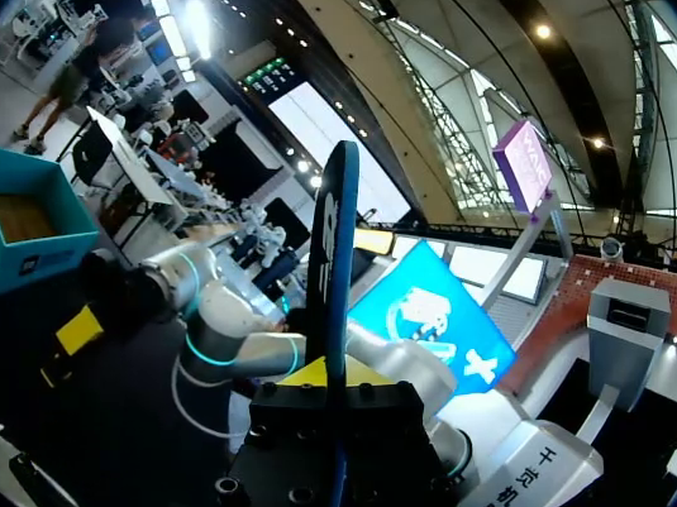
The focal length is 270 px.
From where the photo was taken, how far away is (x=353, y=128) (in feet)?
20.559

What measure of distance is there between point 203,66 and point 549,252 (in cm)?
824.5

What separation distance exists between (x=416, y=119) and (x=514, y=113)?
2.389m

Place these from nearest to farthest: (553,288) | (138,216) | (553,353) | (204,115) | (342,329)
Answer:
(342,329) < (553,353) < (138,216) < (553,288) < (204,115)

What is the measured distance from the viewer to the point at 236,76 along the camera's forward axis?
5476 millimetres

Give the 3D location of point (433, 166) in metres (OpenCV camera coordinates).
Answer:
(2.255, -2.080, 5.863)

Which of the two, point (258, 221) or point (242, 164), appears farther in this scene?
point (242, 164)

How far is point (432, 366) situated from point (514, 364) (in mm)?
2155

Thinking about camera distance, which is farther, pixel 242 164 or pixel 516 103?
pixel 242 164

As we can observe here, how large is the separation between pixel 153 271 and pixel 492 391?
0.661 m

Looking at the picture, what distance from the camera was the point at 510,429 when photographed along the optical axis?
336 mm

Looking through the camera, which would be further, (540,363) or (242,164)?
(242,164)

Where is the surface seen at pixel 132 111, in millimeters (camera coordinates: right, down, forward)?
(-4546, -3118, 3949)

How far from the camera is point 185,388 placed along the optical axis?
0.615m

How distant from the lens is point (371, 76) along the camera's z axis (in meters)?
5.027

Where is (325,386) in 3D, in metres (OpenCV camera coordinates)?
(-0.004, 0.045, 0.084)

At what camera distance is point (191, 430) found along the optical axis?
494mm

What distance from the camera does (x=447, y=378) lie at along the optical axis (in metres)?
0.307

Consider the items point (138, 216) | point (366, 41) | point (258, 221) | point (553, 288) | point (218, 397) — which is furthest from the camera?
point (366, 41)

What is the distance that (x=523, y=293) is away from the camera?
2318mm

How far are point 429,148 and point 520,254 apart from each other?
15.508 feet

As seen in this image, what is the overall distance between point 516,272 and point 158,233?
3.730 meters

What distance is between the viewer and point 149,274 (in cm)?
29.1
